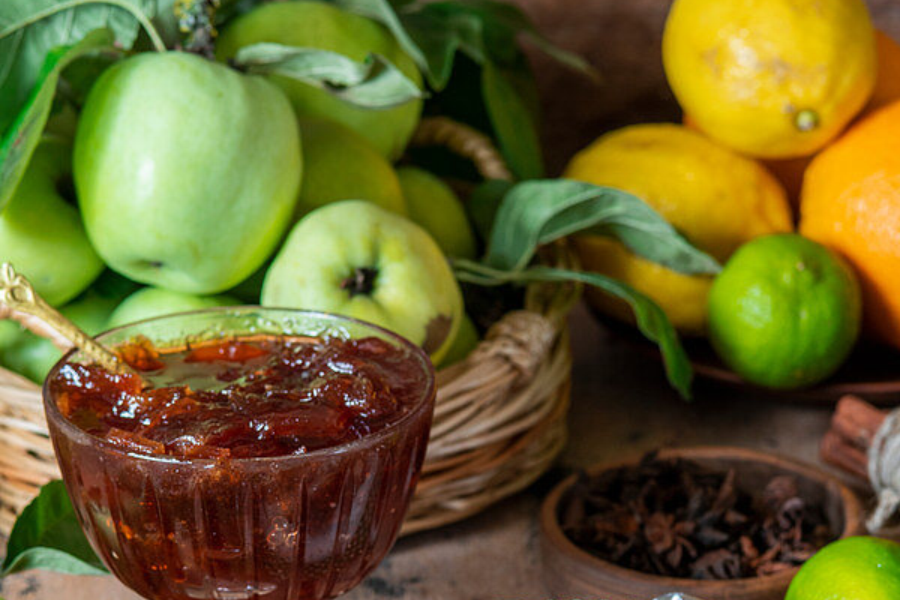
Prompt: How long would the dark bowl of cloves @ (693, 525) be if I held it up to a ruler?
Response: Around 11.0 cm long.

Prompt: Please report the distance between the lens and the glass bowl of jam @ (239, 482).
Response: 63.7 cm, roughly.

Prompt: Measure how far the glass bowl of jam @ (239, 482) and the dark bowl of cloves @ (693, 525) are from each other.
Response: approx 19.9 cm

